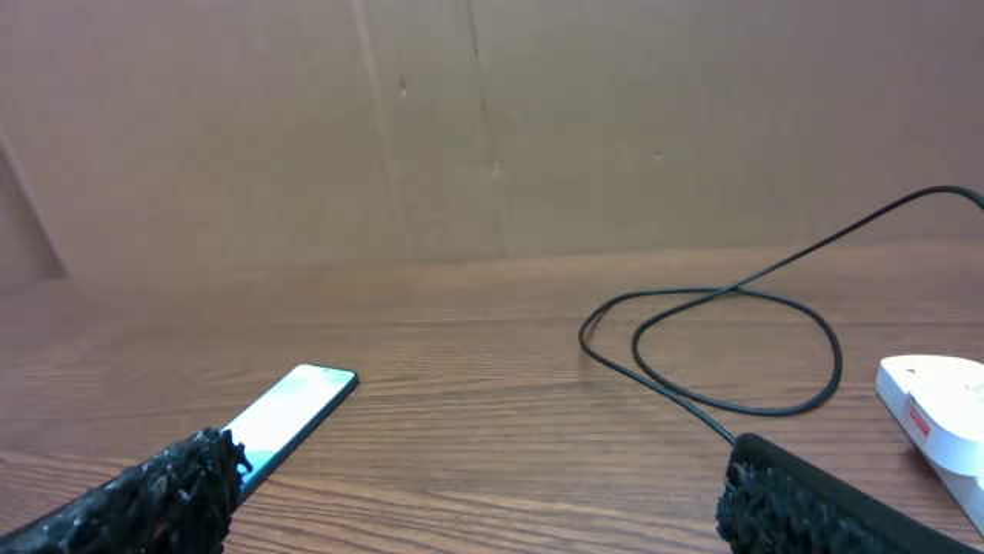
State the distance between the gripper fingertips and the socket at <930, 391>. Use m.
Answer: About 0.309 metres
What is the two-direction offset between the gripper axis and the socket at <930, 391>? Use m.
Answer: 0.247 metres right, then 0.103 metres down
